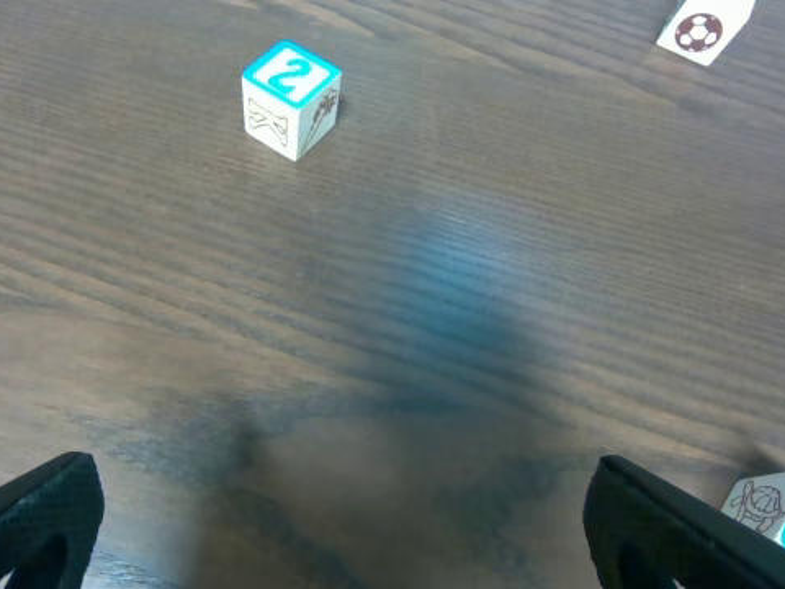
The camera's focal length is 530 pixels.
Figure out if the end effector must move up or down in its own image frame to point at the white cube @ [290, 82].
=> Up
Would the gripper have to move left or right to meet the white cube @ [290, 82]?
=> Left
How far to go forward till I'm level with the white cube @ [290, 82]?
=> 151 mm
